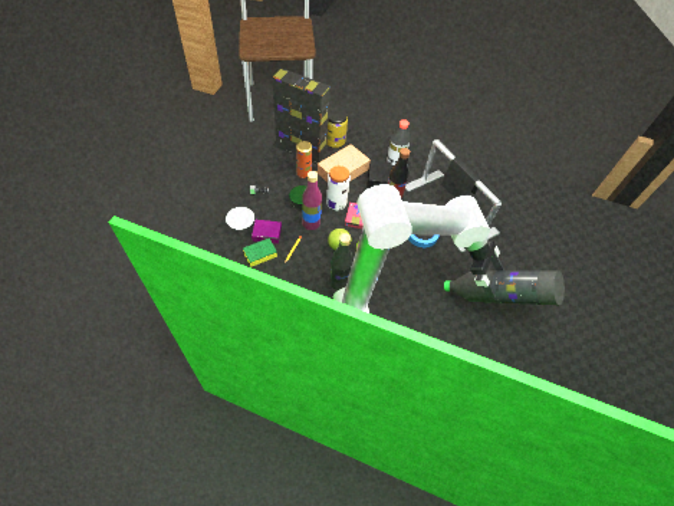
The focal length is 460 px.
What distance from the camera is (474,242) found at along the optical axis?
3.830 ft

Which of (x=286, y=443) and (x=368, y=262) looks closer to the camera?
(x=368, y=262)

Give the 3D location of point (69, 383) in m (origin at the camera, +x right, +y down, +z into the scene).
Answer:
(-1.183, 0.575, 1.945)

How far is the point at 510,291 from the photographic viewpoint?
4.067ft

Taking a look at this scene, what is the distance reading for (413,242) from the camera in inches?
59.31

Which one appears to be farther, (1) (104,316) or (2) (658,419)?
(1) (104,316)

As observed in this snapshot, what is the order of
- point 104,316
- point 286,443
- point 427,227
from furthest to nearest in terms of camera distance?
1. point 104,316
2. point 286,443
3. point 427,227

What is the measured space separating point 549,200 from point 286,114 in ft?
3.166

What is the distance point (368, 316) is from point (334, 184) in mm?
670

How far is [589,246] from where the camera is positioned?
1555 millimetres

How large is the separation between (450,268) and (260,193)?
687mm

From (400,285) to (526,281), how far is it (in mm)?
361

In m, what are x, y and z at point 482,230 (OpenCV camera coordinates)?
(0.348, -0.054, 1.129)

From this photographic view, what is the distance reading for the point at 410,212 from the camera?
0.940 meters

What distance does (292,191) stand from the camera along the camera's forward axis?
1.562 meters

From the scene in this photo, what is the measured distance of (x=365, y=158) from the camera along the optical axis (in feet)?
5.416

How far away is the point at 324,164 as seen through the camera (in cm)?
162.3

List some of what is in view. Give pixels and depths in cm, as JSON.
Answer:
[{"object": "sponge", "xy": [260, 252], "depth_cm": 142.2}, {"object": "bottle", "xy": [341, 263], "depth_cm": 128.0}, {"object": "box", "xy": [348, 160], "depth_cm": 164.2}]
